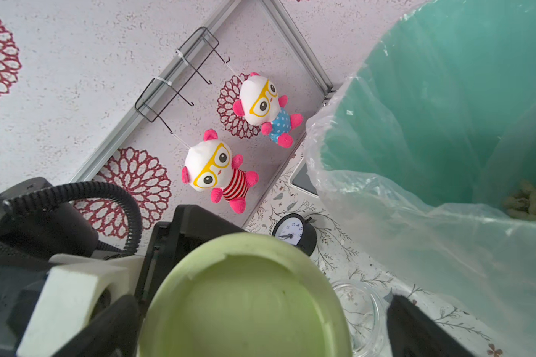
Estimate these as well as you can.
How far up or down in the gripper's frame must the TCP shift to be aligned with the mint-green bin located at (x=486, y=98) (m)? The gripper's vertical error to the mint-green bin located at (x=486, y=98), expressed in its own frame, is 0.03 meters up.
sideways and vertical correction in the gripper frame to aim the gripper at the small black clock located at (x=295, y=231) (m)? The alignment correction needed for the small black clock located at (x=295, y=231) in the gripper's own frame is 0.06 meters to the right and 0.25 meters down.
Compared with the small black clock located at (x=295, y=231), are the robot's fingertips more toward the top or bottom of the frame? The robot's fingertips are closer to the bottom edge than the small black clock located at (x=295, y=231).
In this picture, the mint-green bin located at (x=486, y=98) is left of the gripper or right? Confirmed: right.
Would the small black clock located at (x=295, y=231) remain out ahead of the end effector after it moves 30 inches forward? No
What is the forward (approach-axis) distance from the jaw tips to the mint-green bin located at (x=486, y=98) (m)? Estimated 0.21 meters.
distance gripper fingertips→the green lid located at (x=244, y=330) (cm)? The green lid located at (x=244, y=330) is 1 centimeter away.
